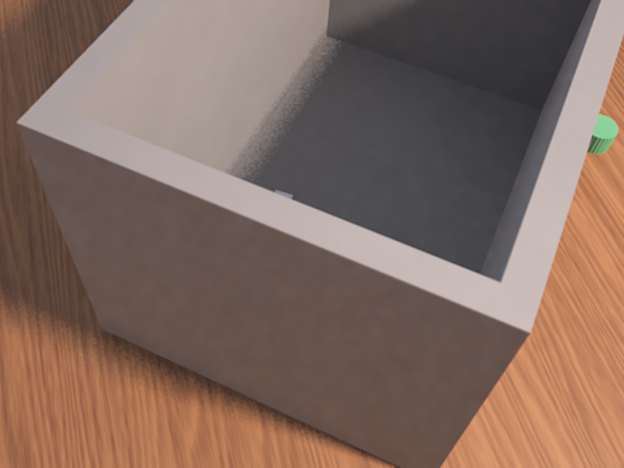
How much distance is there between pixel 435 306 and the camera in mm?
244

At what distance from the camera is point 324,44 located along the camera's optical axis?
1.811 ft

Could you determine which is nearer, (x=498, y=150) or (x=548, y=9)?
(x=548, y=9)

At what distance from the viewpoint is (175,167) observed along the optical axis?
262 mm

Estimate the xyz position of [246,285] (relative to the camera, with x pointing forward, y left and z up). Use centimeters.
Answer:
(29.2, 2.7, -2.1)

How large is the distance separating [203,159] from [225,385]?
130mm

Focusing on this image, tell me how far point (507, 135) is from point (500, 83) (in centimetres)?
4.2

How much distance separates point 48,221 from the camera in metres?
0.450

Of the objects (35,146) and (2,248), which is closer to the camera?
(35,146)

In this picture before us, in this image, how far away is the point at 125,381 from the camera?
394 mm

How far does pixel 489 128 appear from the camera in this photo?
0.511 m

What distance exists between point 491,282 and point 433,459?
14.0 cm

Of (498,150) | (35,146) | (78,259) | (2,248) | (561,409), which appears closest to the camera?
(35,146)

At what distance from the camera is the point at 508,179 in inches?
19.12

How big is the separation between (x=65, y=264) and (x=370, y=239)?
0.250 meters

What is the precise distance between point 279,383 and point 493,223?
0.618 ft

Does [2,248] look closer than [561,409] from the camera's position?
No

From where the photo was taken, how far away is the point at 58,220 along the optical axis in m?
0.322

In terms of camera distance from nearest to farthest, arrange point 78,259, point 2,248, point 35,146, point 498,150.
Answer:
point 35,146
point 78,259
point 2,248
point 498,150

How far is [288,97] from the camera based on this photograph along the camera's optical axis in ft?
1.699

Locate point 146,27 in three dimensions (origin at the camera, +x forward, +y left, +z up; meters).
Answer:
(0.304, 0.070, 0.087)

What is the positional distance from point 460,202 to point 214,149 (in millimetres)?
164

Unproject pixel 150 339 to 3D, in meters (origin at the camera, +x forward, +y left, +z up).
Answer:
(0.390, 0.088, -0.057)
